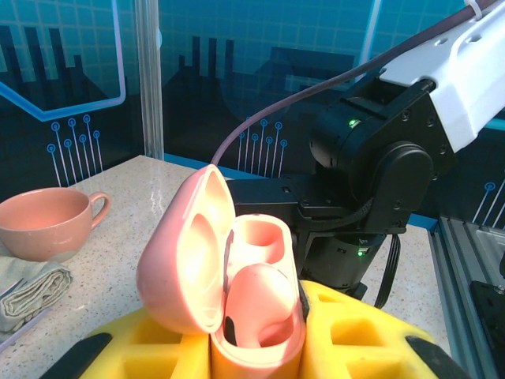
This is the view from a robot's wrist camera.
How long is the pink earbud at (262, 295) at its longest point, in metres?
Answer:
0.018
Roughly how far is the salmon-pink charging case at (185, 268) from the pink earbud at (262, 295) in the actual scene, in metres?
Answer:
0.019
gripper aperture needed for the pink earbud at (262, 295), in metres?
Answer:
0.013
